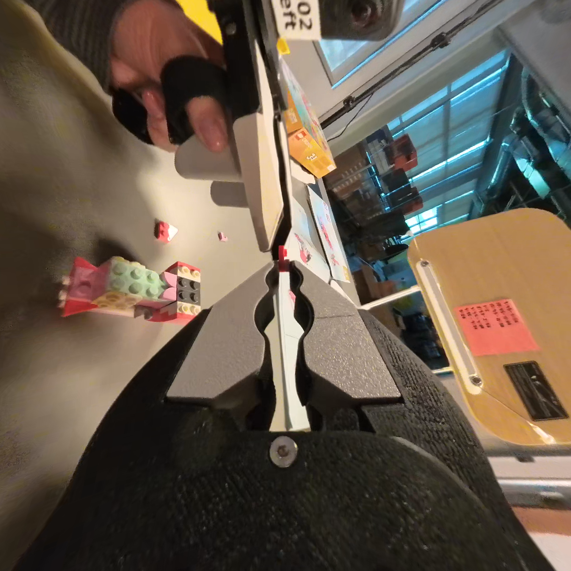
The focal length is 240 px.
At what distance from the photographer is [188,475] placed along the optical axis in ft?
0.153

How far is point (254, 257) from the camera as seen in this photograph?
28.2 centimetres

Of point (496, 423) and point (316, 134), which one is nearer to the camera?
point (496, 423)

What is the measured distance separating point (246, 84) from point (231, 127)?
0.021 metres

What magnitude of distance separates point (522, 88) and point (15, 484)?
472.6 centimetres

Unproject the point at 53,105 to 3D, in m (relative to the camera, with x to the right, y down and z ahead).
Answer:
(-0.144, -0.112, 0.149)

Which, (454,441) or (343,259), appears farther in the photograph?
(343,259)

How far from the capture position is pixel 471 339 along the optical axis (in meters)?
0.364

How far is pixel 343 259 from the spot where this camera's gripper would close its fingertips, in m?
0.518

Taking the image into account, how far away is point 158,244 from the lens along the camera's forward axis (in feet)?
0.586

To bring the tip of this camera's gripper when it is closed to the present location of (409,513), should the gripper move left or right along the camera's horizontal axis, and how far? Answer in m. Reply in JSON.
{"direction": "right", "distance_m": 0.022}

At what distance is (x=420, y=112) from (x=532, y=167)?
1.777 metres

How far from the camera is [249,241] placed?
11.17 inches

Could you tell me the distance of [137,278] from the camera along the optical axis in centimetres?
12.2

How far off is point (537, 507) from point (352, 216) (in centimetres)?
417.5

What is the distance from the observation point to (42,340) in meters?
0.109

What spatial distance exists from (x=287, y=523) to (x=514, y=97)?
5456 millimetres

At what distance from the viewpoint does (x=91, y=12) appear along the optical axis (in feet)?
0.407

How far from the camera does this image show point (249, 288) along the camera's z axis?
10.8 centimetres

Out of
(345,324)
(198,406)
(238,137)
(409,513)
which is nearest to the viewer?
(409,513)

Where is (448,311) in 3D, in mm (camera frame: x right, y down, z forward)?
(253, 40, 370)

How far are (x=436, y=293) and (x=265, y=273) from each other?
0.370m

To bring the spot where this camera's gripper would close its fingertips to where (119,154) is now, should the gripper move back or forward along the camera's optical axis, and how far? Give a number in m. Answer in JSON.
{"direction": "forward", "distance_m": 0.023}

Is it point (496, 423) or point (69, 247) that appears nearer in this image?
point (69, 247)

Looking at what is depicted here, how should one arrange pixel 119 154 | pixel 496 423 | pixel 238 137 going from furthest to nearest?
pixel 496 423 > pixel 119 154 > pixel 238 137

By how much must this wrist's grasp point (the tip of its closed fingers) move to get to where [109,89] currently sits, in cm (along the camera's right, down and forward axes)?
(-11.4, -11.3, 0.2)

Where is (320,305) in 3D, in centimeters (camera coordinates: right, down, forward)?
(1.4, 0.8, 9.8)
